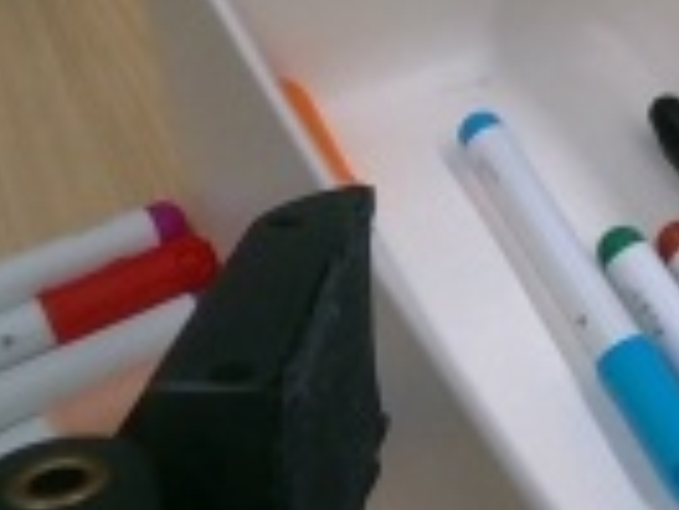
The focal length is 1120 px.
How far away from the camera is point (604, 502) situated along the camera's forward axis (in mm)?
288

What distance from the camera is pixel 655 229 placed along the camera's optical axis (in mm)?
335

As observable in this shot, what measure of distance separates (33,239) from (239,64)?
17.1 centimetres

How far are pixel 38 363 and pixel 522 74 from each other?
0.175m

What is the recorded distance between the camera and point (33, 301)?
31.0 centimetres

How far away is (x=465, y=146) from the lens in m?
0.346

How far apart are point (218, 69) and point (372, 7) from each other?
0.150 meters

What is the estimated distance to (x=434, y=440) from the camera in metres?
0.169

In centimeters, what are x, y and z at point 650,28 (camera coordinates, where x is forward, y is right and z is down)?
(35.8, 10.3, -7.5)

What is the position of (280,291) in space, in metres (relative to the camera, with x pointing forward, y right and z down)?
(0.083, -0.004, 0.003)

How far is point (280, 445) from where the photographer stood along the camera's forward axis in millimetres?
72

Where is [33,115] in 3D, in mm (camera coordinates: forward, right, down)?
(365, -92, -44)

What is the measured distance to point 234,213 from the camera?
0.255 m

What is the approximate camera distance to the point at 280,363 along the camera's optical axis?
74 mm

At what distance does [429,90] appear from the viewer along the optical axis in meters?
0.365
